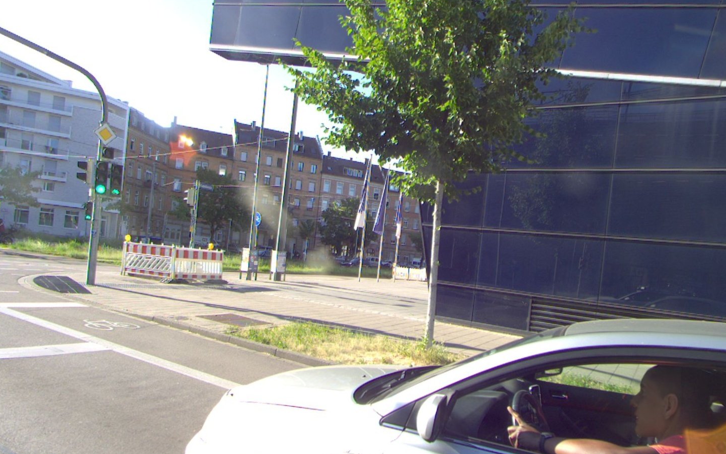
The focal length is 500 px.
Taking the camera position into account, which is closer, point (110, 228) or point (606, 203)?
point (606, 203)

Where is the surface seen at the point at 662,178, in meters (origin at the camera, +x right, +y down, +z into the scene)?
(5.97, -0.91, 9.83)

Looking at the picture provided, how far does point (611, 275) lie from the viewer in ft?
33.1

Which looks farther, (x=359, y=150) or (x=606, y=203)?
(x=606, y=203)

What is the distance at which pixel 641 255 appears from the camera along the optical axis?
9830 millimetres

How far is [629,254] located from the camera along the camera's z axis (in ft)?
32.6

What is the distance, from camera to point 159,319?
9.02m

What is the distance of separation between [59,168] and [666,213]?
73176 mm

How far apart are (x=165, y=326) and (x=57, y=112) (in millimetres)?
69325

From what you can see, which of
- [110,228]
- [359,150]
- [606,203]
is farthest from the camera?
[110,228]

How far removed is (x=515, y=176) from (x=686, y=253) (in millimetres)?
3760

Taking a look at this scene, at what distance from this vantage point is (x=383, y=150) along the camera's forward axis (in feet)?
23.5

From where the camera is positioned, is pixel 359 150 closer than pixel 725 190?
Yes

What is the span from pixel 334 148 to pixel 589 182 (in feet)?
20.3

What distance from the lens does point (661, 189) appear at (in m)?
9.79

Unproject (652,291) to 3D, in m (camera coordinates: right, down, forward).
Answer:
(5.75, 1.22, 9.63)

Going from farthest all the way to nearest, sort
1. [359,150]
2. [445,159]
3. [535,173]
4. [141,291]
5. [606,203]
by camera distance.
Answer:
1. [141,291]
2. [535,173]
3. [606,203]
4. [445,159]
5. [359,150]

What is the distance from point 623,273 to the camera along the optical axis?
32.7ft

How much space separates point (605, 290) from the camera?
10115mm

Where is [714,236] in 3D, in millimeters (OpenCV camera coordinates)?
(6637, 179, 9196)

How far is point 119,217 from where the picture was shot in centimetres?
7235

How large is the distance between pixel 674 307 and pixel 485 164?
5.17 m

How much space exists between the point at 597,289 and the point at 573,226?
1.40 meters
